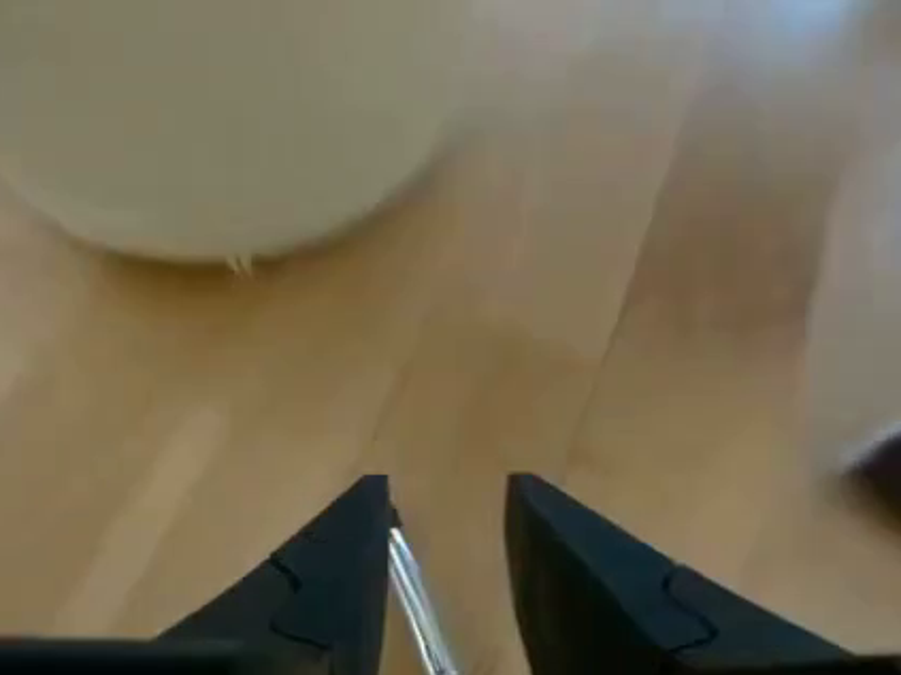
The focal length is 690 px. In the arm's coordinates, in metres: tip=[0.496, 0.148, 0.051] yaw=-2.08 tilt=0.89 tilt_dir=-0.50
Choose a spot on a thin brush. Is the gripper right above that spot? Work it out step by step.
Thin brush: pixel (427, 633)
Where the gripper would land: (417, 587)
Offset right in the image ≈ 0.002 m
Offset up in the image ≈ -0.009 m
Image right, in the arm's axes = (cos(yaw), sin(yaw)) = (cos(-2.08), sin(-2.08)) = (-0.487, -0.873)
Image up, in the arm's axes = (-sin(yaw), cos(yaw)) = (0.873, -0.487)
Move = offset right · image right + offset up · image up = 0.002 · (-0.487, -0.873) + (-0.009) · (0.873, -0.487) = (-0.009, 0.003) m
Goal = tip + move = (0.496, 0.148) + (-0.009, 0.003) = (0.487, 0.151) m
Length of the move = √((-0.009)² + 0.003²) = 0.009 m
Lined up (within 0.02 m)? 0.009 < 0.02, so yes
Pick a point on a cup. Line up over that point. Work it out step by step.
Cup: pixel (214, 126)
Where the gripper would land: (417, 587)
Offset right in the image ≈ -0.044 m
Offset up in the image ≈ 0.083 m
Image right, in the arm's axes = (cos(yaw), sin(yaw)) = (cos(-2.08), sin(-2.08)) = (-0.487, -0.873)
Image up, in the arm's axes = (-sin(yaw), cos(yaw)) = (0.873, -0.487)
Move = offset right · image right + offset up · image up = -0.044 · (-0.487, -0.873) + 0.083 · (0.873, -0.487) = (0.094, -0.002) m
Goal = tip + move = (0.496, 0.148) + (0.094, -0.002) = (0.590, 0.146) m
Length of the move = √(0.094² + (-0.002)²) = 0.094 m
Lined up already (within 0.02 m)? 0.094 ≥ 0.02, so no
